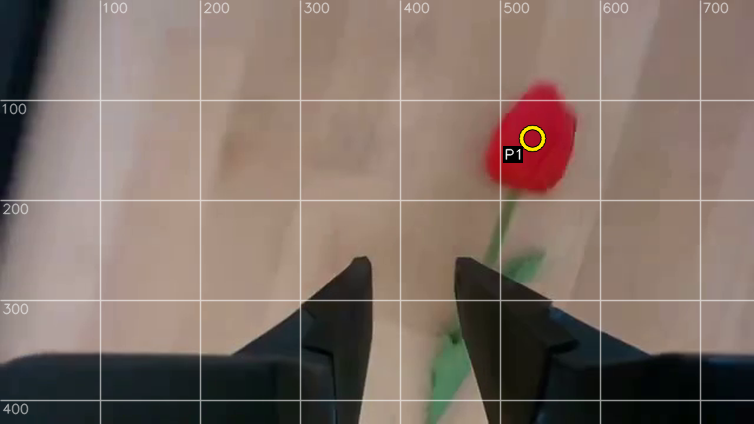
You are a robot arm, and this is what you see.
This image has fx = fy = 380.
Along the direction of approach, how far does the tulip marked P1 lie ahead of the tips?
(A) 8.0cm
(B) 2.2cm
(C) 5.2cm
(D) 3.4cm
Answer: A
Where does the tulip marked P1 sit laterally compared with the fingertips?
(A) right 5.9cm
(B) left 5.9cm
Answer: A
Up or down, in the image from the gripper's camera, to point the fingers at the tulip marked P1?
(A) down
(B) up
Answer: B
